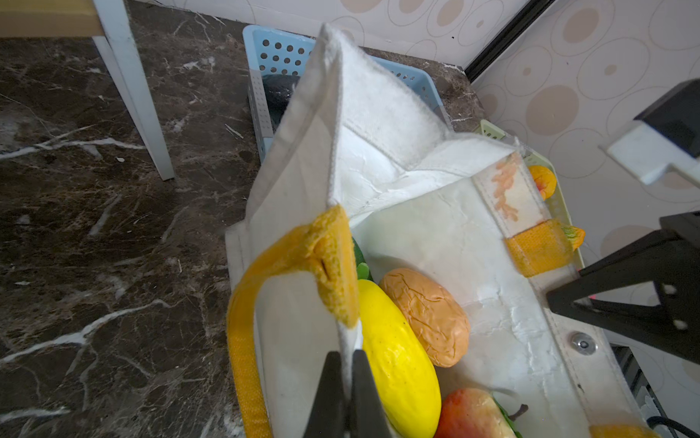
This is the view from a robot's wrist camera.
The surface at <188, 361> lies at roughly 22.2 centimeters from the camera.
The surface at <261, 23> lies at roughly 42.3 centimeters from the camera.
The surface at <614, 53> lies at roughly 52.8 centimeters from the camera.
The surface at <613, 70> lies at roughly 53.3 centimeters from the camera.
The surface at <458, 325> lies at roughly 22.7 centimeters from the camera.
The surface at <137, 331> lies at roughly 21.4 centimeters from the camera.
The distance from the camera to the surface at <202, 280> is 25.0 centimeters.
